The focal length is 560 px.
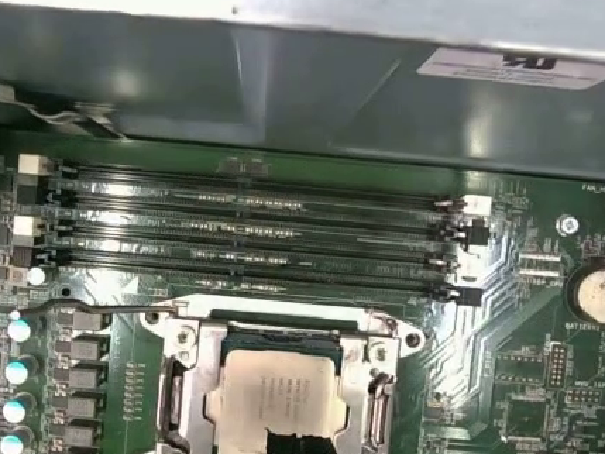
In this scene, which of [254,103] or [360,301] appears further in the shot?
[360,301]

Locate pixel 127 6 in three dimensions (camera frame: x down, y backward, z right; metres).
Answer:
(-0.021, -0.052, -0.016)

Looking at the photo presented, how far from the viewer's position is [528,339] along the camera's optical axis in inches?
8.29

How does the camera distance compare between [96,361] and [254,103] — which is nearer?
[254,103]

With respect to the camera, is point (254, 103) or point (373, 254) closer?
point (254, 103)

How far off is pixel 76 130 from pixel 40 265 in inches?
1.95

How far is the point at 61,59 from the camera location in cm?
12.5

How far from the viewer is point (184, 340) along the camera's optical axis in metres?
0.196

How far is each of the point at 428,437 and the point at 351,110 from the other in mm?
133

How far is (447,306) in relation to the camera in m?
0.208

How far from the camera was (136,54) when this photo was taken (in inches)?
4.48

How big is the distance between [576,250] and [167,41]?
17.2 cm

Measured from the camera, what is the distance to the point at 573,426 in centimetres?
21.2

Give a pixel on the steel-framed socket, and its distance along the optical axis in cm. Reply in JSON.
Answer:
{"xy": [179, 409], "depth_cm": 19.5}

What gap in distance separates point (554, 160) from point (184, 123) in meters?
0.116

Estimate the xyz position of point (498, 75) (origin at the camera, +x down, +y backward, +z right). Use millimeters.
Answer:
(-26, -99, 34)

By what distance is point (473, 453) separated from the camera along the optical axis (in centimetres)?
20.9

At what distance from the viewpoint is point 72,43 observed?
0.110 metres
